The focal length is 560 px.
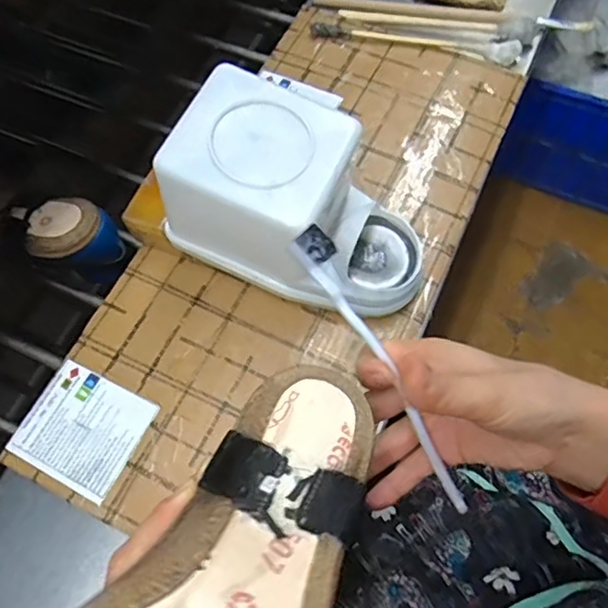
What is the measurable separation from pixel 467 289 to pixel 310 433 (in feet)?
3.586

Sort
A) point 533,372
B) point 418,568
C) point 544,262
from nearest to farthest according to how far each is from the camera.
1. point 533,372
2. point 418,568
3. point 544,262

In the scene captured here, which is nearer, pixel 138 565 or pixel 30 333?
pixel 138 565

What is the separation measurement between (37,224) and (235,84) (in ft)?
0.723

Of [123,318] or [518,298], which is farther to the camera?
[518,298]

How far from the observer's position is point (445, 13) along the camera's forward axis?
56.1cm

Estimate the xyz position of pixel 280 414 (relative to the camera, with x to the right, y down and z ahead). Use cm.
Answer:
(-1.0, 4.9, 25.2)

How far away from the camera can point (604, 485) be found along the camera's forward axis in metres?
0.282

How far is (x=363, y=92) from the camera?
52.6cm

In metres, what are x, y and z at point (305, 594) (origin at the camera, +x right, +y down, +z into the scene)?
(0.000, 0.100, 0.195)

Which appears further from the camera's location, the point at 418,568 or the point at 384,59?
the point at 384,59

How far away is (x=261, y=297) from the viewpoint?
0.445 meters

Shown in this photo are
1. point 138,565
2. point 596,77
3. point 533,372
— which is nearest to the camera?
point 138,565

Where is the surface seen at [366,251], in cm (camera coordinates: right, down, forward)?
(4.8, -4.0, 43.0)

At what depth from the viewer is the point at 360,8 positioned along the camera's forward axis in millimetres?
571

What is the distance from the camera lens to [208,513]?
21.5 cm

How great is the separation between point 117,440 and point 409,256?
253mm

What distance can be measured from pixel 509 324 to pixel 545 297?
11.2 centimetres

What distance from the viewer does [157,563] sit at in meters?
0.192

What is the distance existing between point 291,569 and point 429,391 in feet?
0.285

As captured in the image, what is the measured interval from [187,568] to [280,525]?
0.039 metres

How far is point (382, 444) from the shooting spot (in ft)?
1.036

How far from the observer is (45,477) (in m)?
0.397
